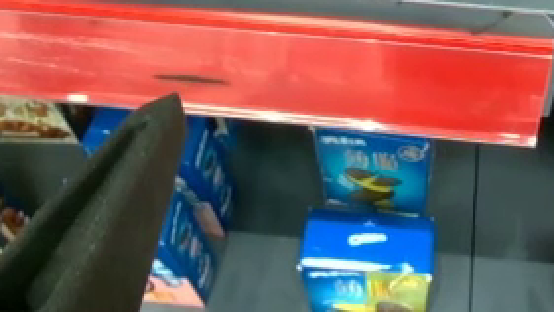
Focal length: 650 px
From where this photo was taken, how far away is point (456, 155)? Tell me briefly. Roughly 606 mm.
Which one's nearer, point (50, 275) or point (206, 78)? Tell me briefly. Point (50, 275) is closest.
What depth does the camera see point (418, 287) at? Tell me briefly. Close to 459 mm.
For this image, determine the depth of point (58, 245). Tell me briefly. The depth is 94 mm.
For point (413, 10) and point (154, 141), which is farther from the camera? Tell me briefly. Point (413, 10) sits farther back.
